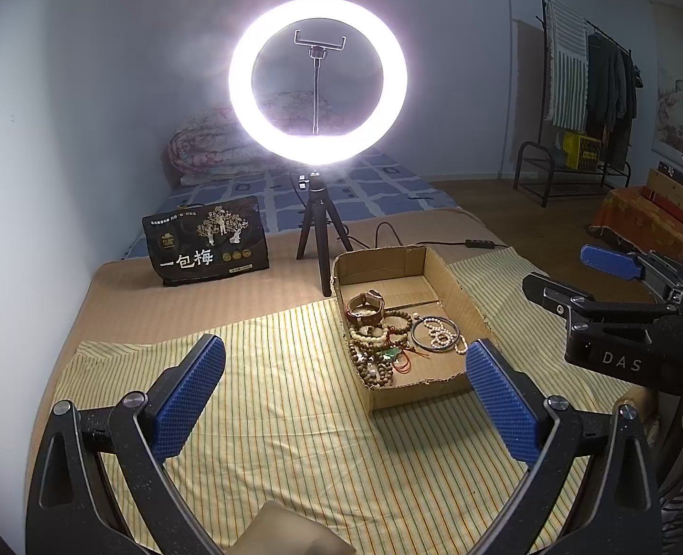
> Answer this for the image: point column 504, row 329 closer to the camera than point column 167, row 99?
yes
> Estimate the camera's range to point column 473, row 108. I need it in inches. Roughly is fine. Tell me briefly.
63 in.
> So how far away from us is point column 444, row 62 in this picture in inches? Roughly is fine. Tell me briefly.
Roughly 54 in from the viewpoint.
